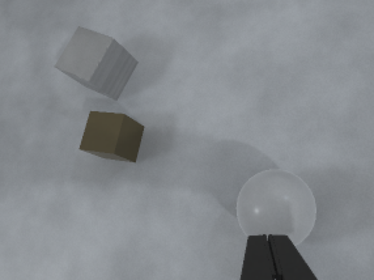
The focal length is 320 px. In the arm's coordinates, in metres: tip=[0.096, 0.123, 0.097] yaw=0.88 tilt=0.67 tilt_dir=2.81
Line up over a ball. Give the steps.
Ball: at (276, 206)
Where the gripper would land if it went straight down: (271, 239)
Gap right in the picture ≈ 0.004 m
Gap up in the picture ≈ 0.014 m
Picture right, in the arm's axes = (cos(yaw), sin(yaw)) = (cos(0.88), sin(0.88)) = (0.637, 0.771)
Picture up, in the arm's axes = (-sin(yaw), cos(yaw)) = (-0.771, 0.637)
Move = gap right × picture right + gap up × picture up = 0.004 × (0.637, 0.771) + 0.014 × (-0.771, 0.637) = (-0.008, 0.012) m
New position = tip + move = (0.096, 0.123) + (-0.008, 0.012) = (0.088, 0.135) m
Length of the move = √((-0.008)² + 0.012²) = 0.014 m
Already lined up (within 0.02 m)? 0.014 < 0.02, so yes
